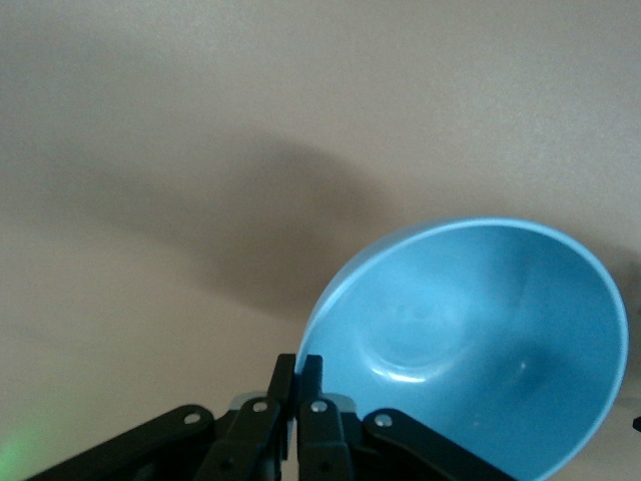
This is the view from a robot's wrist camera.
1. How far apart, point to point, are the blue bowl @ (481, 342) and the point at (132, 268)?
27.0 centimeters.
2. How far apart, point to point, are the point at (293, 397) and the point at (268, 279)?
18.5 centimeters.
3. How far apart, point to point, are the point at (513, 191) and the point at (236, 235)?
21.4 centimeters.
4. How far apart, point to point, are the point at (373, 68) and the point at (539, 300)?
18.3 centimeters.
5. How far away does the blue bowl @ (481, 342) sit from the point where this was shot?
18.9 centimeters.
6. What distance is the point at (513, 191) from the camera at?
29.0 centimeters.
